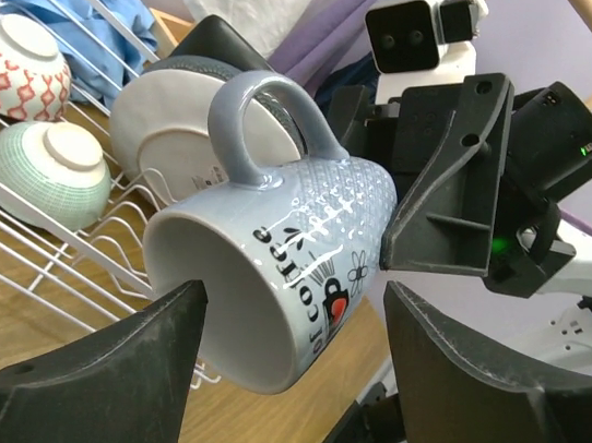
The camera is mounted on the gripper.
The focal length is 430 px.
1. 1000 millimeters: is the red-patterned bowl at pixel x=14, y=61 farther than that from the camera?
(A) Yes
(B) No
B
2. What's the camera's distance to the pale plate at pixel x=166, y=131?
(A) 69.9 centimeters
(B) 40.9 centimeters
B
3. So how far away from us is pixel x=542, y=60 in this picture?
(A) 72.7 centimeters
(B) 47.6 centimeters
A
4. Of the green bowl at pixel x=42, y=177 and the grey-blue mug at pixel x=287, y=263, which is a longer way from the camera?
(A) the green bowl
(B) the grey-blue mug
A
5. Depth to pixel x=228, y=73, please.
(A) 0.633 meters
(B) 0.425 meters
B
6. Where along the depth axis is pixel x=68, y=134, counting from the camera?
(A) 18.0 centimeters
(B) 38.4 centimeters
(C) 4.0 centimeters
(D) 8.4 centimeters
B
